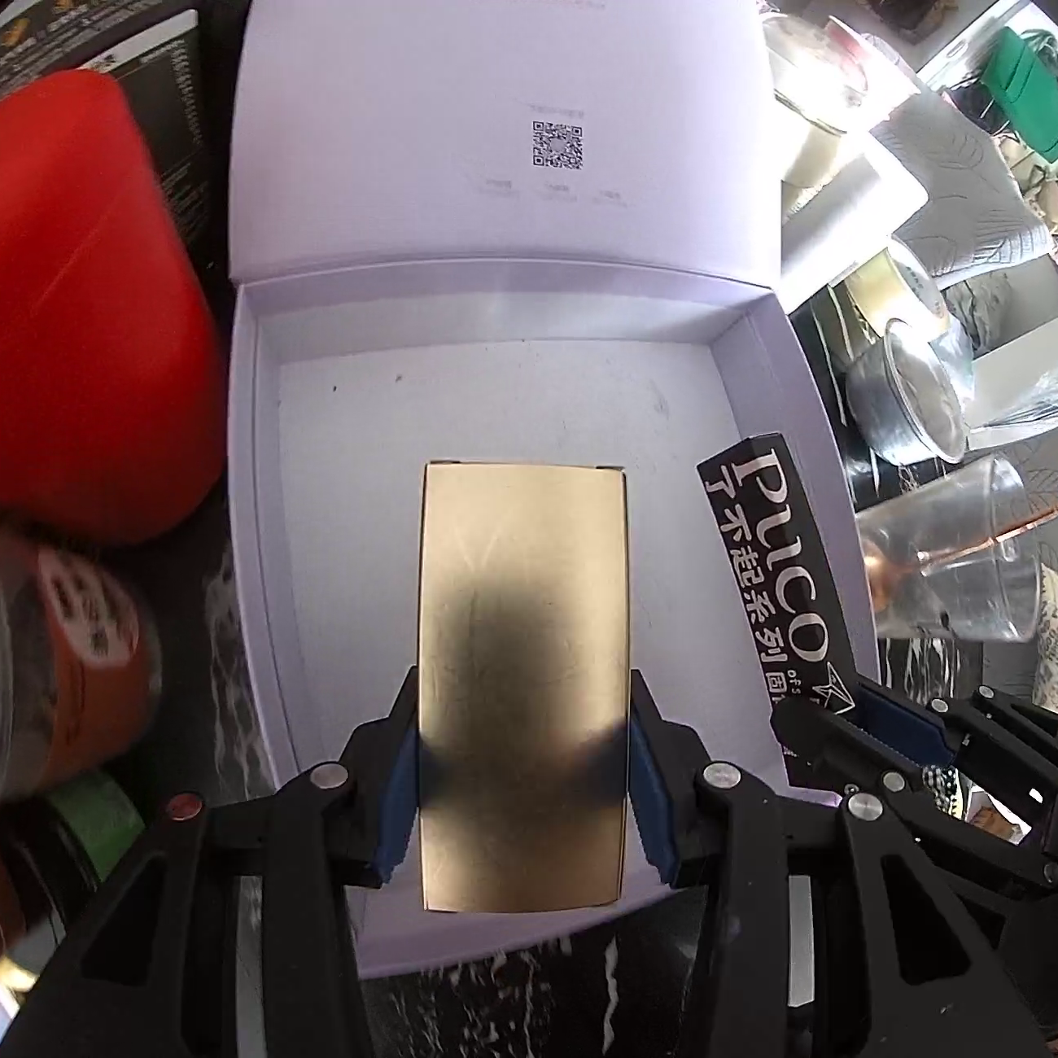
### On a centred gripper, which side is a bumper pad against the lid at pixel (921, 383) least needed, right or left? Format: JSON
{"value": "left"}

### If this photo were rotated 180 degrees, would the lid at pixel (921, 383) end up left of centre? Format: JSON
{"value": "yes"}

